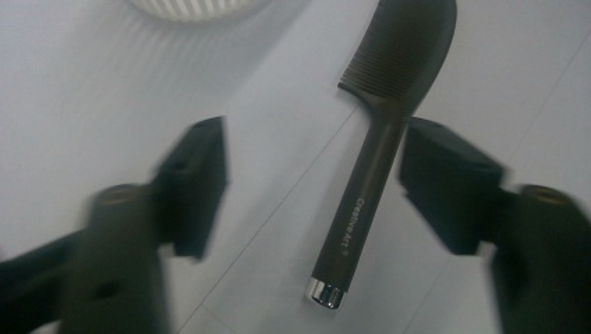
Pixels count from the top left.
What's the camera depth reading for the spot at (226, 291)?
~6.1 in.

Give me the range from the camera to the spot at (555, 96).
~7.5 in.

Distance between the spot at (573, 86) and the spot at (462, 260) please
~5.4 in.

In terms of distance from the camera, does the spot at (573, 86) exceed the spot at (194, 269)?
Yes.

